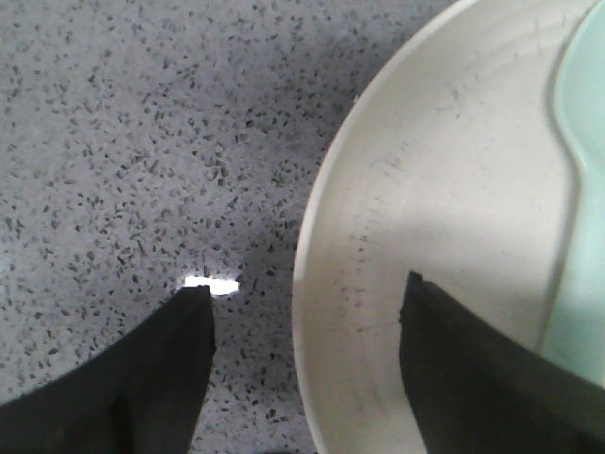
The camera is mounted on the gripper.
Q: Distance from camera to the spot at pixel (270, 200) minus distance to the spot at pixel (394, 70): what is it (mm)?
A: Approximately 24 millimeters.
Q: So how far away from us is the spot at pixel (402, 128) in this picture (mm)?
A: It's roughly 141 millimeters from the lens.
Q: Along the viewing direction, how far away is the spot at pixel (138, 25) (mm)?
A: Looks like 160 millimeters.
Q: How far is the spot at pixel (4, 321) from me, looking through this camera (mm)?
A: Depth: 160 millimeters.
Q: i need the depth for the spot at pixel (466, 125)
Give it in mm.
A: Depth: 145 millimeters.
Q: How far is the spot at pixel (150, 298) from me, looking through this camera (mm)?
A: The spot at pixel (150, 298) sits about 156 millimeters away.
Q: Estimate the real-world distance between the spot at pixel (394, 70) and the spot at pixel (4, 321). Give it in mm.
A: Looks like 153 millimeters.
